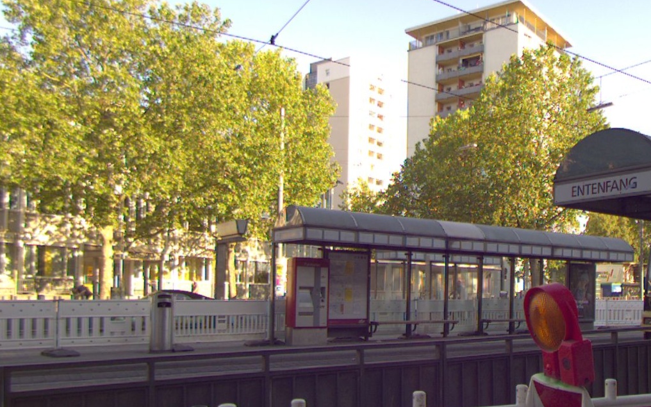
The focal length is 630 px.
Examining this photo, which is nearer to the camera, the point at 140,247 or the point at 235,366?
the point at 235,366

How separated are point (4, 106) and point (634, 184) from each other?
29015mm

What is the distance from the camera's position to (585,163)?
282 inches

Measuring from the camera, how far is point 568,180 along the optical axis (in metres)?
7.33

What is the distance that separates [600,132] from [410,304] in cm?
1084

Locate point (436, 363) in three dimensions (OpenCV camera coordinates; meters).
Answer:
(0.84, 1.16, 4.62)

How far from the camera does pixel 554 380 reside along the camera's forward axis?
206 inches

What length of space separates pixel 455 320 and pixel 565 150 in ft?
37.0

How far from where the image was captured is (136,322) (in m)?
13.7

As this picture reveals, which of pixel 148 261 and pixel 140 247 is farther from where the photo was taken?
pixel 148 261

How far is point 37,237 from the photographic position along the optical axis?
4118 cm

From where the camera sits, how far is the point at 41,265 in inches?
1643

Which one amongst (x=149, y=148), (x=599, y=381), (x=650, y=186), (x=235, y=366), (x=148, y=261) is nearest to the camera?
(x=599, y=381)

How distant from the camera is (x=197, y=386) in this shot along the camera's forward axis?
920 centimetres

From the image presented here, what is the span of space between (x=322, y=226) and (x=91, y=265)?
31.7 metres

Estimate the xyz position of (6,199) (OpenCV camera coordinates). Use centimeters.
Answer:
(-1842, -3, 4015)

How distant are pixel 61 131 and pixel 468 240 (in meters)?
26.3

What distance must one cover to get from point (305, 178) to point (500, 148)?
13.1m

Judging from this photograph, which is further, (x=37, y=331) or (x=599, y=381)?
(x=37, y=331)

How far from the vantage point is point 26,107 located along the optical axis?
29.6 metres

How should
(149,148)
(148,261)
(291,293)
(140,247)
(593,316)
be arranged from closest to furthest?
(291,293) < (593,316) < (149,148) < (140,247) < (148,261)

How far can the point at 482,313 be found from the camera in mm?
18344

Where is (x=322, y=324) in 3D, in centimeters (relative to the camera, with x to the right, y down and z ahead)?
(-6, 275, 1487)
